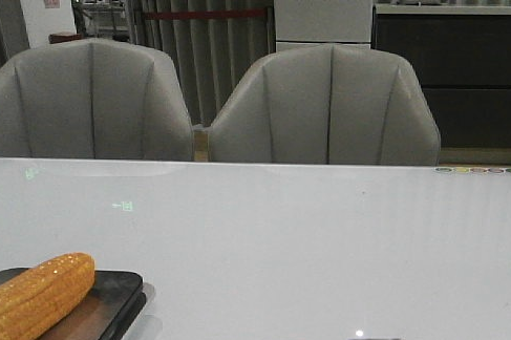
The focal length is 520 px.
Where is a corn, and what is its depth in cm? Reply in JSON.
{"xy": [29, 303], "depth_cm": 35.2}
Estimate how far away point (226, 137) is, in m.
1.071
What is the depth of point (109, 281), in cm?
44.0
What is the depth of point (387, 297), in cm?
49.6
